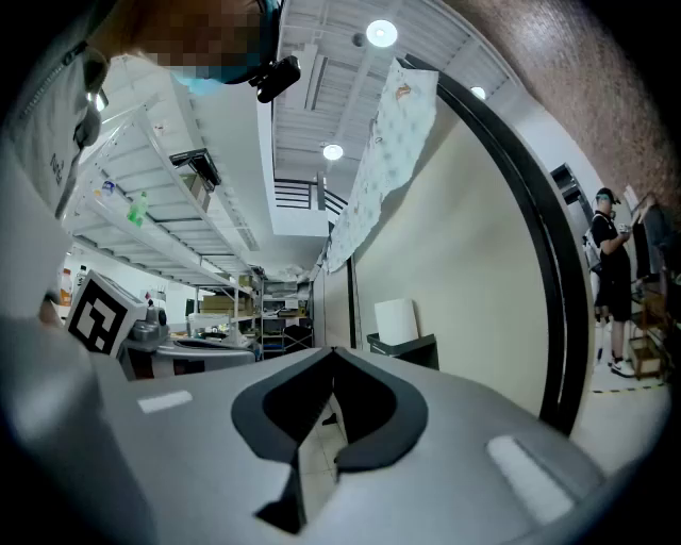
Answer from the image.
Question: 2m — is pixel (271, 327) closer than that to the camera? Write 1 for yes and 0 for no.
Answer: 0

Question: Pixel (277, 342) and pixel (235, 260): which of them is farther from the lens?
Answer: pixel (277, 342)

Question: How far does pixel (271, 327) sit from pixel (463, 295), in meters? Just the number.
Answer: 3.85

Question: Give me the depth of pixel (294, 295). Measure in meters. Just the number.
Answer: 3.55

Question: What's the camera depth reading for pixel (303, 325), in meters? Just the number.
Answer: 3.48

